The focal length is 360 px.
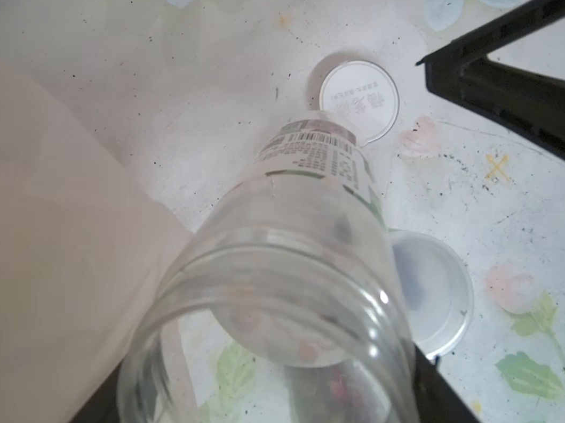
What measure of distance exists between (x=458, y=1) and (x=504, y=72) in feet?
0.690

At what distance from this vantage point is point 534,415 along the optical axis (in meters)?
0.304

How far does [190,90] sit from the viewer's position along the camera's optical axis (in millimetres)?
291

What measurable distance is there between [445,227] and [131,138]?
26.7 cm

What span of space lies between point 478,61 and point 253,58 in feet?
0.635

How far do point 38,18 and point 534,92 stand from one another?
0.360m

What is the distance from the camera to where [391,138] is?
0.970ft

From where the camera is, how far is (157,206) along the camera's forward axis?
0.956 feet

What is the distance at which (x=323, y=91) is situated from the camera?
0.962 ft

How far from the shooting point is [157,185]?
29.1 cm

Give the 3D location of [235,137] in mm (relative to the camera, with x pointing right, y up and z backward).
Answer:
(-40, 59, -293)

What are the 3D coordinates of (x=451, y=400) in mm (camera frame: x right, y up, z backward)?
(34, -35, -78)

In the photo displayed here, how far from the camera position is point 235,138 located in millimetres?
293

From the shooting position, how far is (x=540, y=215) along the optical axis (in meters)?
0.302

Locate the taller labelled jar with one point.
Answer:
(307, 241)
